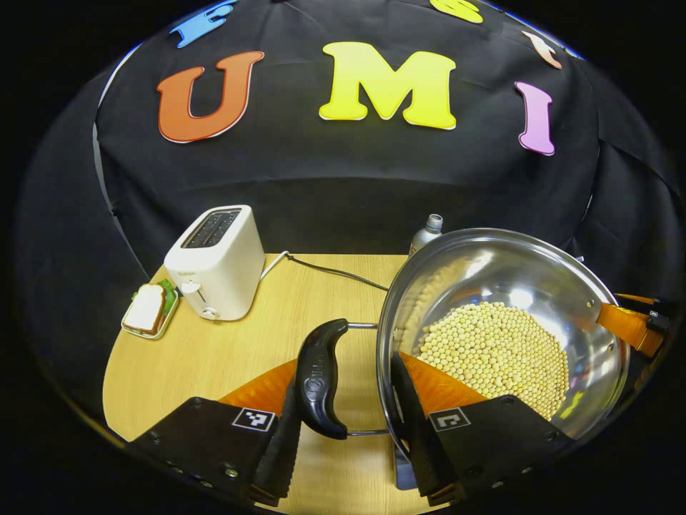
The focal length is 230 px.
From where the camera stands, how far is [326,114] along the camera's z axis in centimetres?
44.7

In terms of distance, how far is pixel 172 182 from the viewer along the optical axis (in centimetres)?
48.0

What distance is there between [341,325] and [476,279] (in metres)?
0.162

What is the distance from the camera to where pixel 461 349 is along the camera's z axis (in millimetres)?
178

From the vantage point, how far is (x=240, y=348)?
339 mm

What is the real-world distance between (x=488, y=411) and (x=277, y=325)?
0.383 m

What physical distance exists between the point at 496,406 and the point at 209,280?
0.371 metres

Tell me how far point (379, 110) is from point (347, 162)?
0.174m

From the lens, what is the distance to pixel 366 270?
1.670 feet

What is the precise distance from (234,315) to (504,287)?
1.395ft

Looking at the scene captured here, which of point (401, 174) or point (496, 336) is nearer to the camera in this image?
point (496, 336)

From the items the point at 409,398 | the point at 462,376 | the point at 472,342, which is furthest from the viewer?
the point at 472,342

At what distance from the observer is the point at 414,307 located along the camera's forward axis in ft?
0.606

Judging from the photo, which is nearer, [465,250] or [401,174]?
[465,250]

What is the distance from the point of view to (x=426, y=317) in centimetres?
20.1

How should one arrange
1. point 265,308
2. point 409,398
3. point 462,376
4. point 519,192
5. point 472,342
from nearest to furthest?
1. point 409,398
2. point 462,376
3. point 472,342
4. point 265,308
5. point 519,192

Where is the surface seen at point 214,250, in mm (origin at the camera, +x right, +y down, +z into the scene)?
(-202, -13, 319)

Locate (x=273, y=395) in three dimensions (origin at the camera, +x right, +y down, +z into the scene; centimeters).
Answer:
(-3.6, 7.7, 9.1)

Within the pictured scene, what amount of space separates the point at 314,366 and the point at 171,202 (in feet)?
2.241

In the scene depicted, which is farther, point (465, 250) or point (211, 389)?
point (211, 389)

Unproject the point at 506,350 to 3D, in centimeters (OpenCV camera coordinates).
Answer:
(16.2, 10.6, 16.8)

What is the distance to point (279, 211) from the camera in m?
0.592

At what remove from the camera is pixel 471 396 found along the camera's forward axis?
0.075 meters
